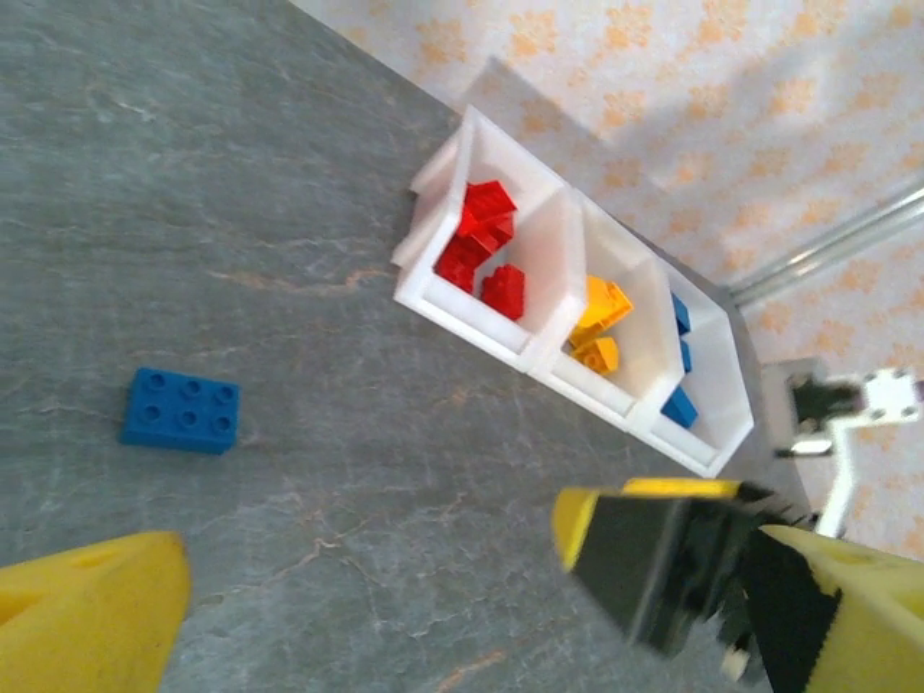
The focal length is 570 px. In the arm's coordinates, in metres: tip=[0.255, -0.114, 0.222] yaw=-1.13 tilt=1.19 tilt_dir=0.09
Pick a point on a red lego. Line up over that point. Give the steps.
Red lego: pixel (506, 288)
Going straight down, the gripper lands at: (132, 662)
Error right in the picture: about 0.187 m
Error up in the picture: about 0.274 m
Picture right, in the arm's axes = (cos(yaw), sin(yaw)) = (cos(-1.13), sin(-1.13)) = (0.427, -0.904)
Picture up, in the arm's axes = (-sin(yaw), cos(yaw)) = (0.904, 0.427)
Move = error right * picture right + error up * picture up = 0.187 * (0.427, -0.904) + 0.274 * (0.904, 0.427) = (0.328, -0.052) m
New position = tip + move = (0.255, -0.114) + (0.328, -0.052) = (0.583, -0.166) m
Length of the move = sqrt(0.328^2 + (-0.052)^2) = 0.332 m
Lined up already (within 0.02 m)? 0.332 >= 0.02, so no
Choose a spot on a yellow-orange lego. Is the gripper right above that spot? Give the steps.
Yellow-orange lego: pixel (608, 303)
Going straight down, the gripper lands at: (132, 662)
Error right in the picture: about 0.272 m
Error up in the picture: about 0.279 m
Picture right, in the arm's axes = (cos(yaw), sin(yaw)) = (cos(-1.13), sin(-1.13)) = (0.427, -0.904)
Picture up, in the arm's axes = (-sin(yaw), cos(yaw)) = (0.904, 0.427)
Move = error right * picture right + error up * picture up = 0.272 * (0.427, -0.904) + 0.279 * (0.904, 0.427) = (0.368, -0.127) m
New position = tip + move = (0.255, -0.114) + (0.368, -0.127) = (0.623, -0.241) m
Length of the move = sqrt(0.368^2 + (-0.127)^2) = 0.389 m
Lined up (within 0.02 m)? 0.389 >= 0.02, so no
